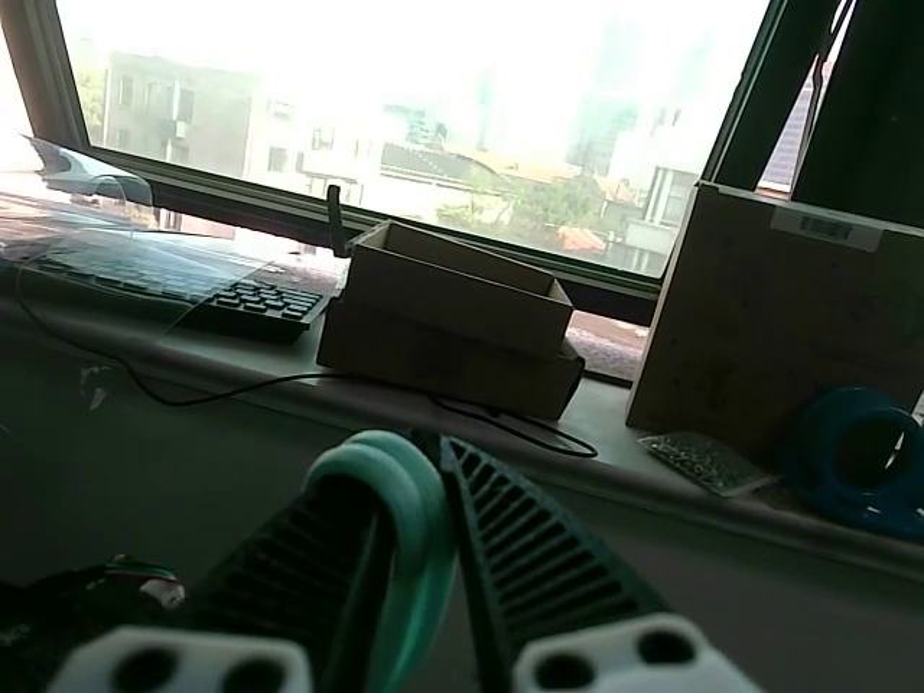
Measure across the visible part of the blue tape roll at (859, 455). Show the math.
Real size ≈ 10.3 cm
Edge pixels: (850, 387), (850, 524)
Size in the image = 524 - 387 = 137 px
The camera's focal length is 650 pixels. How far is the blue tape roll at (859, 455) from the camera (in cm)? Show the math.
Depth = focal length * real size / size in the image = 650 * 10.3 / 137 = 48.9 cm
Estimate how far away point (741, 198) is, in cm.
48.2
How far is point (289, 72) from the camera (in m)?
0.897
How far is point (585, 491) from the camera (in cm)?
47.5
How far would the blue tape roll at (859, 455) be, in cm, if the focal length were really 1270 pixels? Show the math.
Depth = focal length * real size / size in the image = 1270 * 10.3 / 137 = 95.5 cm
